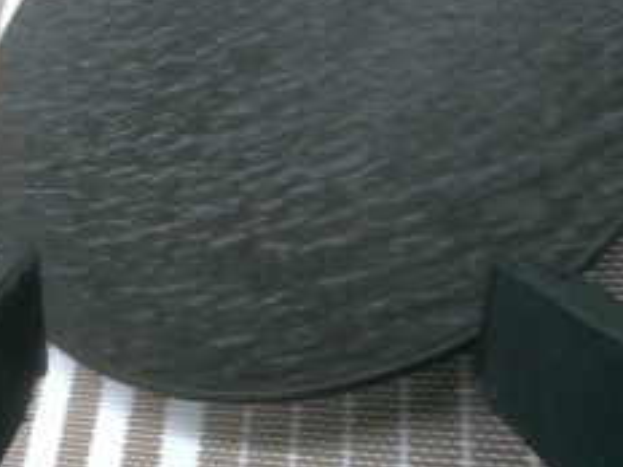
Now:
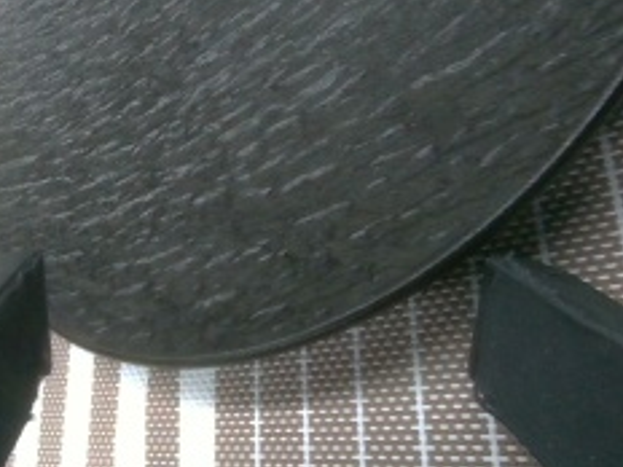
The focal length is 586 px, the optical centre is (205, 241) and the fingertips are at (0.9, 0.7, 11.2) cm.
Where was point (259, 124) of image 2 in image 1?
[283, 183]
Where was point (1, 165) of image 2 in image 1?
[6, 165]
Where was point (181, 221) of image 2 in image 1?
[196, 259]
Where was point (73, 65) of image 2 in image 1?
[95, 84]
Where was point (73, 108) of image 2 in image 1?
[90, 126]
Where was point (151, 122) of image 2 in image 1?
[172, 157]
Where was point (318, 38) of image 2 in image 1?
[348, 118]
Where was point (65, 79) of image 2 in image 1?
[85, 95]
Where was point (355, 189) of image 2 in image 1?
[376, 263]
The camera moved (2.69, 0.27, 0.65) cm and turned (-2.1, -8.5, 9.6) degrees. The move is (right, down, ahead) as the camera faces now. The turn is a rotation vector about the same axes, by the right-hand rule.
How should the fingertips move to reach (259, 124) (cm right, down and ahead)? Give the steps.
In image 1: (283, 183)
Lens distortion: small
Corrected for the turn = (283, 183) rotated by (2.1, 8.5, -9.6) degrees = (361, 139)
Parallax in x = 361 - 259 = 102 px
Pixels from centre = 361 - 205 = 156 px
Depth = (focal length × move right - pixels from centre × move ahead) / parallax = (586 × 2.69 - 156 × 0.65) / 102 = (1576.34 - 101.4) / 102 = 1474.94 / 102 = 14.5 cm
Right of the camera = (x - centre x) × depth / focal length = (259 - 205) × 14.5 / 586 = 1.3 cm
Down from the camera = (y - centre y) × depth / focal length = (124 - 241) × 14.5 / 586 = -2.9 cm
From the fingertips = (right, down, depth) - fingertips = (1.3, -2.9, 14.5) - (0.9, 0.7, 11.2) = (0.4, -3.6, 3.3) cm
If I closed now, would that point be between the fingertips? no
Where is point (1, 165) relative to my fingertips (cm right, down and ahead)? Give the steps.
In image 1: (6, 165)
Lens distortion: small
Corrected for the turn = (6, 165) rotated by (2.1, 8.5, -9.6) degrees = (87, 173)
Parallax in x = 87 - 1 = 86 px
Pixels from centre = 87 - 205 = -118 px
Depth = (focal length × move right - pixels from centre × move ahead) / parallax = (586 × 2.69 - (-118) × 0.65) / 86 = (1576.34 - (-76.7)) / 86 = 1653.04 / 86 = 19.2 cm
Right of the camera = (x - centre x) × depth / focal length = (1 - 205) × 19.2 / 586 = -6.7 cm
Down from the camera = (y - centre y) × depth / focal length = (165 - 241) × 19.2 / 586 = -2.5 cm
From the fingertips = (right, down, depth) - fingertips = (-6.7, -2.5, 19.2) - (0.9, 0.7, 11.2) = (-7.6, -3.2, 8.0) cm
If I closed now, would that point be between the fingertips? no
